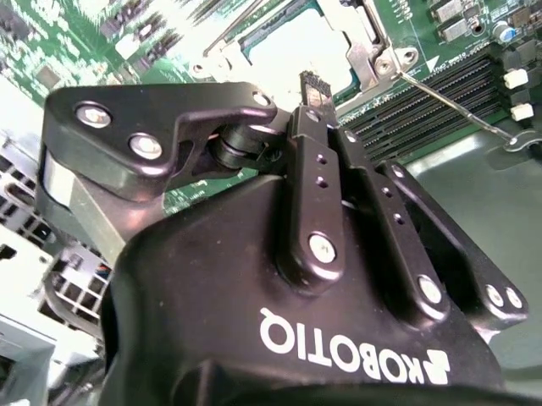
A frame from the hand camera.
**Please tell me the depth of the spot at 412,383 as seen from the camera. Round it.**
6 centimetres

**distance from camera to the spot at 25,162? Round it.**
24 centimetres

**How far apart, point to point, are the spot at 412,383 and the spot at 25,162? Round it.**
28 centimetres

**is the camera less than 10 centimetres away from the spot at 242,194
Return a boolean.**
True

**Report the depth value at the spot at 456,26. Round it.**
15 centimetres

